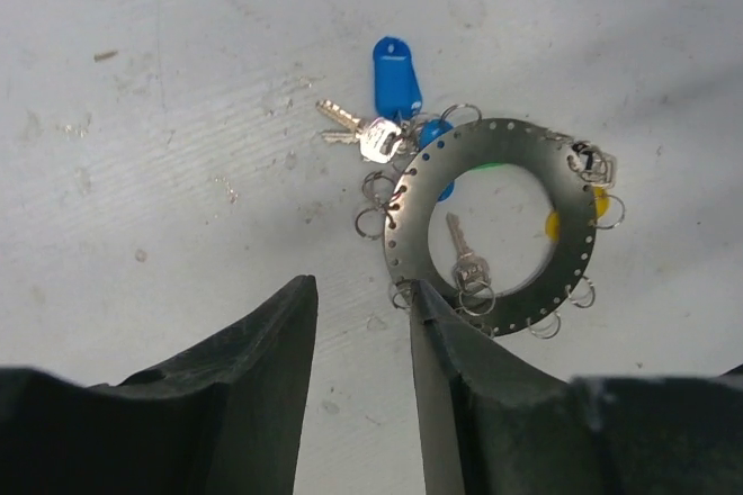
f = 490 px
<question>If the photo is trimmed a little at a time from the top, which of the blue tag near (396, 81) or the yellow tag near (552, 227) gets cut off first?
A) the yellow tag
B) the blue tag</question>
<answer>B) the blue tag</answer>
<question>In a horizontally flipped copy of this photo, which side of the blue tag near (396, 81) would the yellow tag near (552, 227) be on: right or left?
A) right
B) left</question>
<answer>B) left</answer>
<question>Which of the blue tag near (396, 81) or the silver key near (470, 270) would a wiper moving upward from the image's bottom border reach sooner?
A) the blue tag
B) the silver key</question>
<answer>B) the silver key</answer>
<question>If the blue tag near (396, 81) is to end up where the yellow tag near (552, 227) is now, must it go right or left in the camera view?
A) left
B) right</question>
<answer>B) right</answer>
